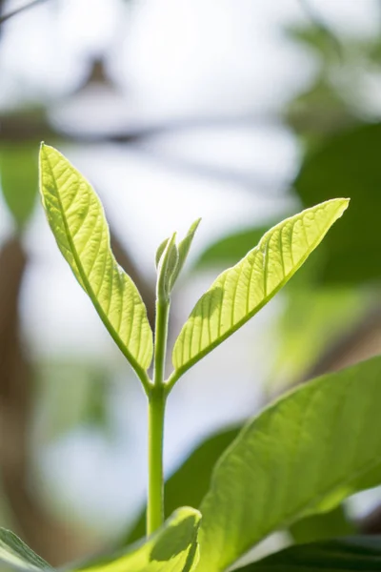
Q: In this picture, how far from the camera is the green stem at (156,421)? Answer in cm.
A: 28.3 cm
